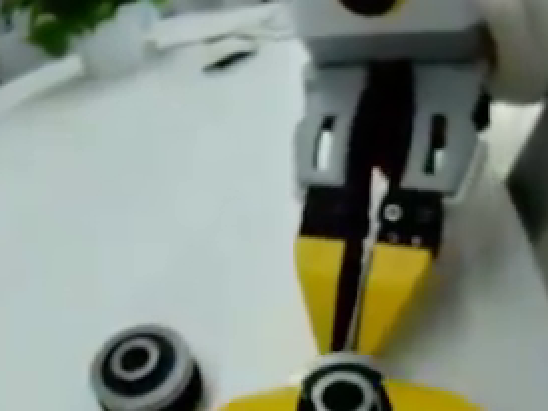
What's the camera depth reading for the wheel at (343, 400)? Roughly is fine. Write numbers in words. One hundred twenty-one millimetres.
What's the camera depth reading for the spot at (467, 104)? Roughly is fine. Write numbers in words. One hundred forty-nine millimetres.
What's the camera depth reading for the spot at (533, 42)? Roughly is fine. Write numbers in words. One hundred ninety millimetres.
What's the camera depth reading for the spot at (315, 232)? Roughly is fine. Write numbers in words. One hundred sixty millimetres.
